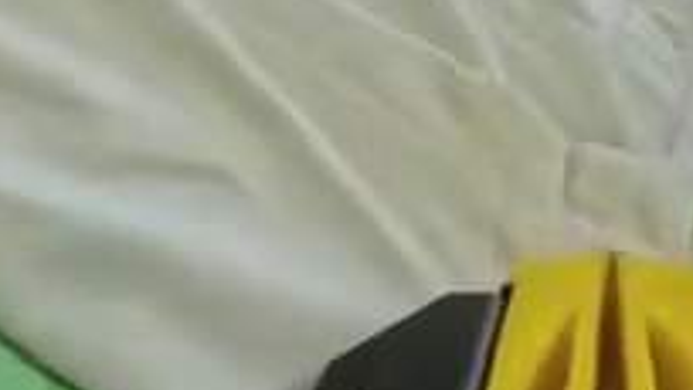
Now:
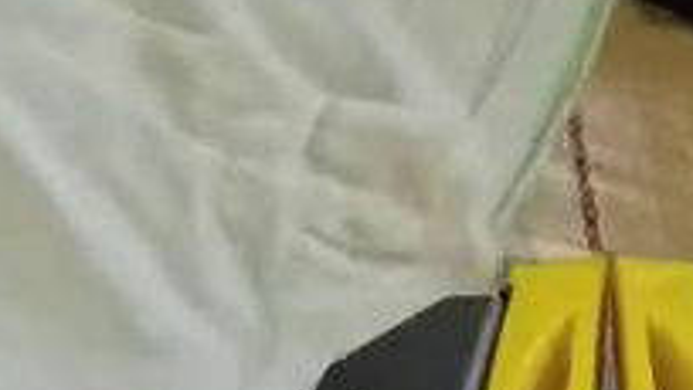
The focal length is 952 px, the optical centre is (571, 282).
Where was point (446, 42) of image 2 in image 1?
[647, 97]
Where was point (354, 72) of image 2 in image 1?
[588, 120]
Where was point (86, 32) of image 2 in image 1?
[373, 57]
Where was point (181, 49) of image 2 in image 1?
[451, 82]
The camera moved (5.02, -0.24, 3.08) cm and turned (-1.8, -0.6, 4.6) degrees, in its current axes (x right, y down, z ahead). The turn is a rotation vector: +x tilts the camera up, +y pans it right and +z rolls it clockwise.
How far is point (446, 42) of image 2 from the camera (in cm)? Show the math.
Same point in image 1: (647, 97)
Lens distortion: small
With the camera's turn undone = (647, 97) rotated by (1.8, 0.6, -4.6) degrees = (641, 60)
Disparity in x = 641 - 446 = 195 px
Pixels from centre = 641 - 571 = 70 px
Depth = (focal length * move right - pixels from centre * move ahead) / disparity = (952 * 5.02 - 70 * 3.08) / 195 = (4779.04 - 215.6) / 195 = 4563.44 / 195 = 23.4 cm
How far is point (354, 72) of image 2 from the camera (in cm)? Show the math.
Same point in image 1: (588, 120)
Lens distortion: small
With the camera's turn undone = (588, 120) rotated by (1.8, 0.6, -4.6) degrees = (584, 88)
Disparity in x = 584 - 354 = 230 px
Pixels from centre = 584 - 571 = 13 px
Depth = (focal length * move right - pixels from centre * move ahead) / disparity = (952 * 5.02 - 13 * 3.08) / 230 = (4779.04 - 40.04) / 230 = 4739 / 230 = 20.6 cm
